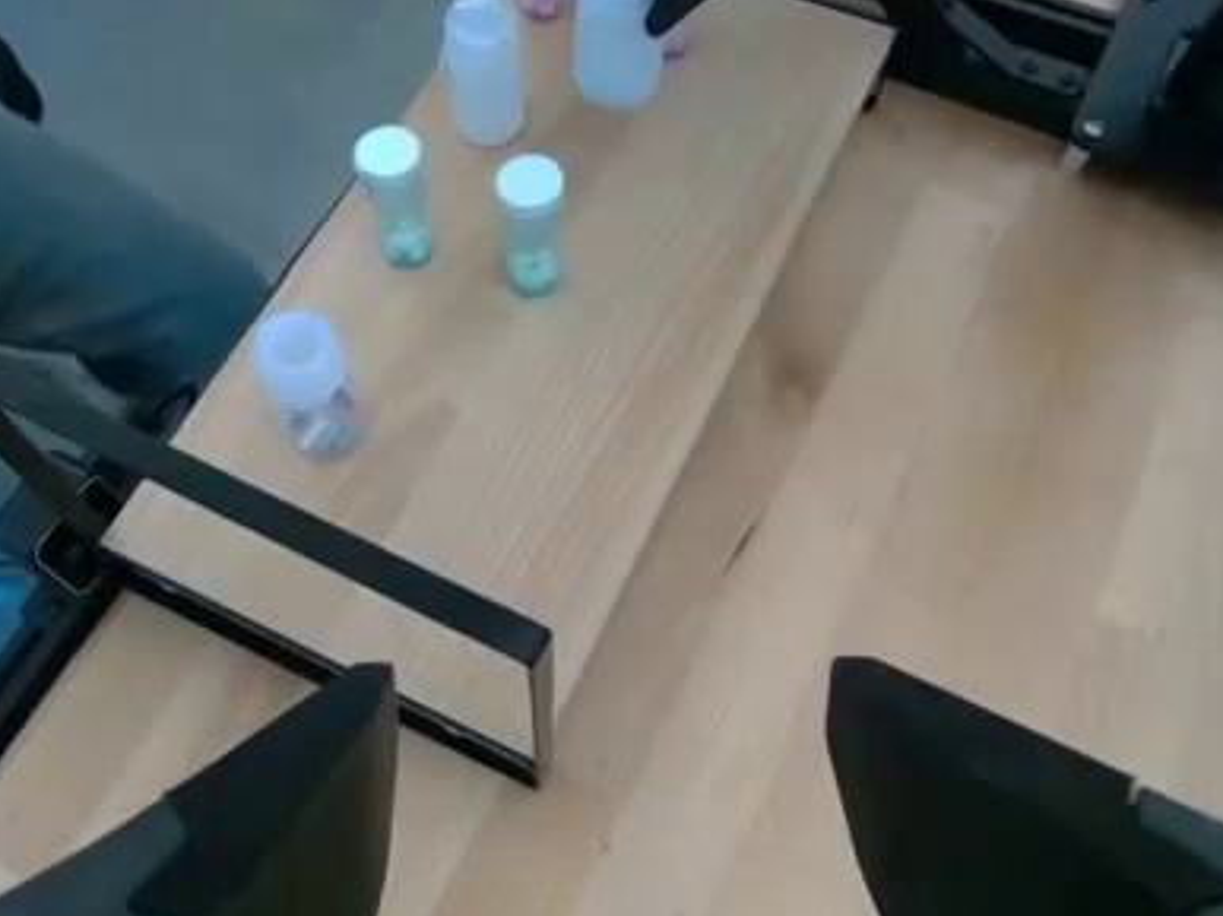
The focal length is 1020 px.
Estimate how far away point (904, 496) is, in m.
0.46
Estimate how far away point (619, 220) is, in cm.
46.4
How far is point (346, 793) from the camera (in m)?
0.08
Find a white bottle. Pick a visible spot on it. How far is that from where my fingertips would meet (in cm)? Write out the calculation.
Where the fingertips would meet: pixel (639, 708), depth ≈ 10.9 cm
White bottle: pixel (619, 58), depth ≈ 37.6 cm
Forward = object depth - fingertip depth = 37.6 - 10.9 = 26.7 cm
Right of the fingertips ≈ 1.8 cm
Down from the fingertips ≈ -19.5 cm
Distance = √(forward² + right² + down²) = √(26.7² + 1.8² + (-19.5)²) = 33.1 cm
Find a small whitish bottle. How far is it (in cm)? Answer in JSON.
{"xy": [388, 156], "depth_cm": 40.3}
